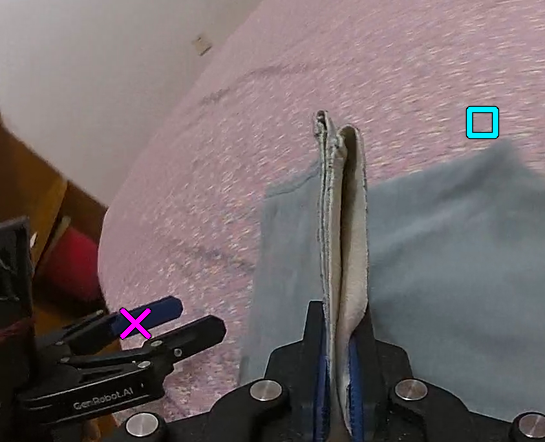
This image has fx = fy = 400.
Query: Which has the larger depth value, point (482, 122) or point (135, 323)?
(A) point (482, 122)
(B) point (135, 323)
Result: (B)
